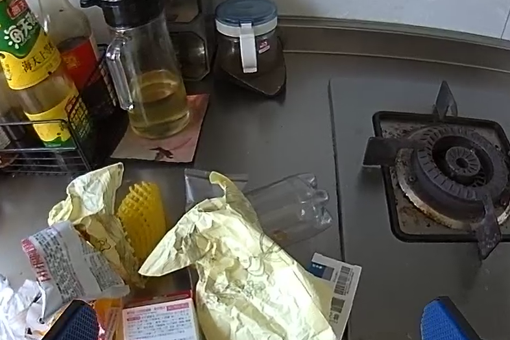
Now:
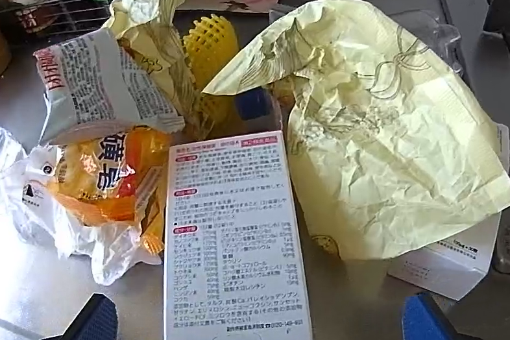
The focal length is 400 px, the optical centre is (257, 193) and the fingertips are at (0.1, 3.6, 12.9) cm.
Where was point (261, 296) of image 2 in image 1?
out of view
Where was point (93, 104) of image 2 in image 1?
[70, 287]
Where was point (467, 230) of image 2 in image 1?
out of view
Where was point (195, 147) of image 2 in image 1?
[138, 310]
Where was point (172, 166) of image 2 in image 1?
[125, 324]
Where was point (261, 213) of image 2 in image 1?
out of view
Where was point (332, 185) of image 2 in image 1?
[225, 332]
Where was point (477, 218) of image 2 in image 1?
out of view
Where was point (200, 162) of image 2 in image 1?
[142, 321]
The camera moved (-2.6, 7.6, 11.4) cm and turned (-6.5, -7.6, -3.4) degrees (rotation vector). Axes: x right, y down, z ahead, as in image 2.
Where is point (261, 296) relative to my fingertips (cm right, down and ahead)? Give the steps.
Same point in image 1: out of view, so can't triangulate
Depth ≈ 15.1 cm
Right of the camera = (x − centre x) × depth / focal length = (261 − 257) × 15.1 / 400 = 0.2 cm
Down from the camera = (y − centre y) × depth / focal length = (296 − 193) × 15.1 / 400 = 3.9 cm
Offset = (right, down, depth) − fingertips = (0.2, 3.9, 15.1) − (0.1, 3.6, 12.9) = (0.1, 0.3, 2.2) cm
Between the fingers? no
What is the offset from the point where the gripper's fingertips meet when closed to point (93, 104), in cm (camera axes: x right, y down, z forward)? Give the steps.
Same point in image 1: (70, 287)
Lens distortion: too large to triangulate
Depth ≈ 18.3 cm
Right of the camera ≈ -8.1 cm
Down from the camera ≈ -4.4 cm
Offset = (right, down, depth) − fingertips = (-8.1, -4.4, 18.3) − (0.1, 3.6, 12.9) = (-8.2, -8.0, 5.4) cm
Between the fingers? no
